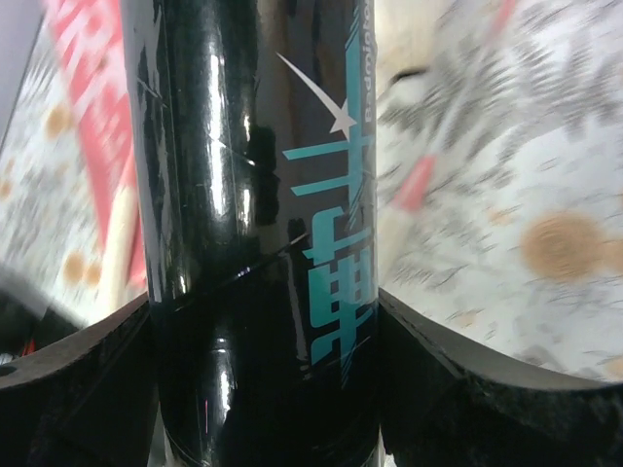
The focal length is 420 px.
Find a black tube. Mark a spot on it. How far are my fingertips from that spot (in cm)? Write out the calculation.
Where the fingertips would meet: pixel (267, 290), depth ≈ 14.9 cm
Black tube: pixel (255, 133), depth ≈ 9.2 cm
Forward = object depth − fingertip depth = 9.2 − 14.9 = -5.7 cm
Right of the fingertips ≈ -0.2 cm
Down from the fingertips ≈ -4.1 cm
Distance = √(forward² + right² + down²) = √((-5.7)² + (-0.2)² + (-4.1)²) = 7.0 cm
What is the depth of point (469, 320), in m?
0.295
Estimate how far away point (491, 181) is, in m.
0.300
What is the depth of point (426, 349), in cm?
8.4
